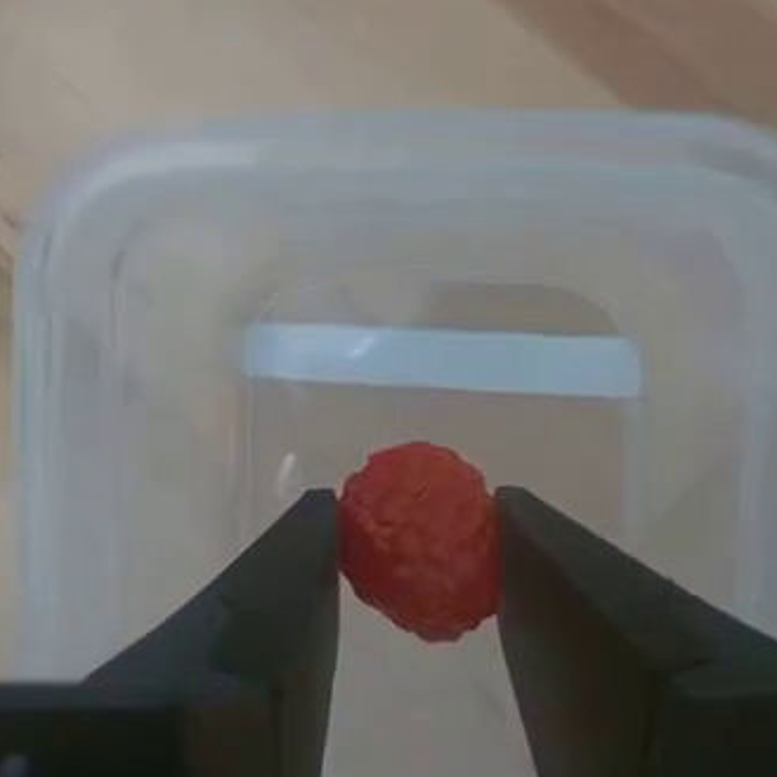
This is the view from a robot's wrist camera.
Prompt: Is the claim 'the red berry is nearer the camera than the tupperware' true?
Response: yes

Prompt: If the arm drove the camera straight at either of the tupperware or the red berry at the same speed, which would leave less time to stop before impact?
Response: the red berry

